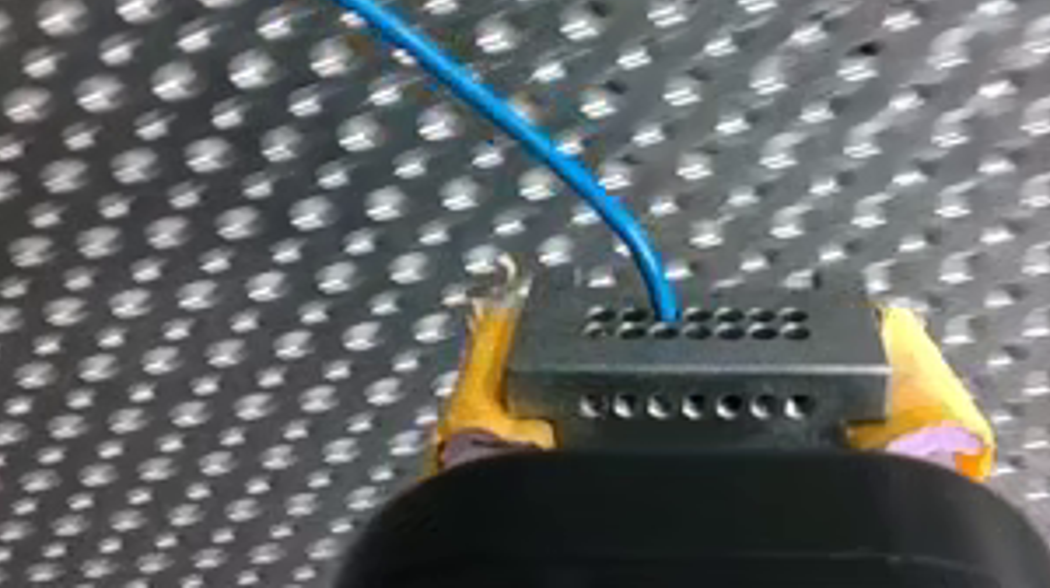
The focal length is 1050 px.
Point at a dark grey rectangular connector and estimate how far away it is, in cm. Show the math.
Pixel: (754, 376)
Opposite edges: (512, 360), (883, 360)
Span in the image = 883 − 512 = 371 px
Actual span ≈ 4.0 cm
Depth = focal length × actual span / span in the image = 1050 × 4.0 / 371 = 11.3 cm
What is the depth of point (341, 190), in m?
0.265
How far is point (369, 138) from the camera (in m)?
0.258
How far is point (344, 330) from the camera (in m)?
0.289
